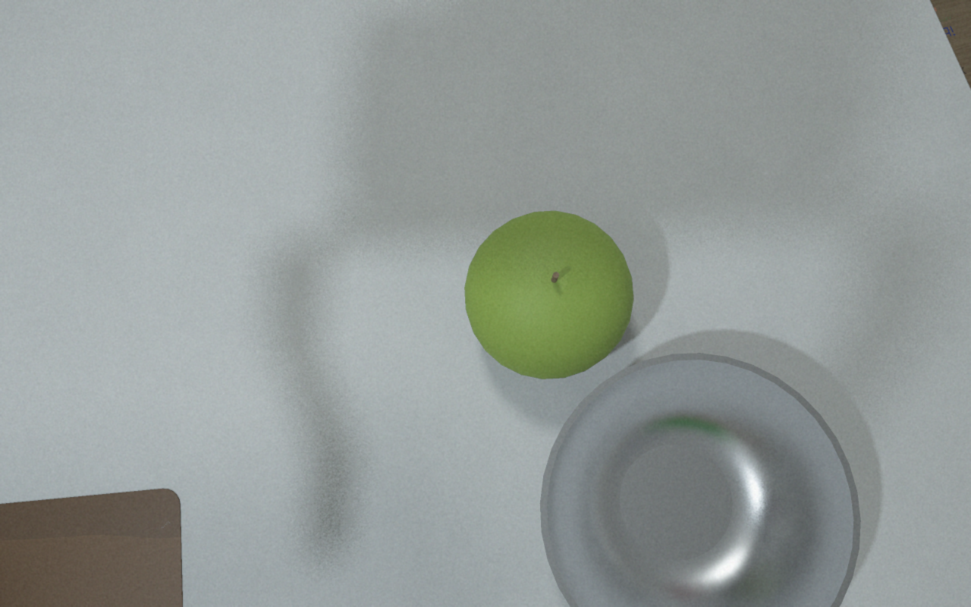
<question>Report the depth value at the bowl at pixel <699, 492>. Measure in millimeters.</question>
<answer>Somewhere near 349 mm.</answer>
<question>Could you estimate how far point <694, 585> is from the camera in millimeters?</question>
<answer>340 mm or so.</answer>
<question>Please tell me the depth of point <54, 327> as seen from the camera. Measure in millimeters.</question>
<answer>Point <54, 327> sits about 372 mm away.</answer>
<question>Estimate the distance from the camera to point <912, 190>. Measure in millimeters.</question>
<answer>The camera is 376 mm from point <912, 190>.</answer>
<question>What is the Euclidean distance between the bowl at pixel <699, 492> and point <912, 190> in millimeters?</question>
<answer>~192 mm</answer>
<question>From this vantage point, how far off is point <428, 29> in millimeters?</question>
<answer>395 mm from the camera.</answer>
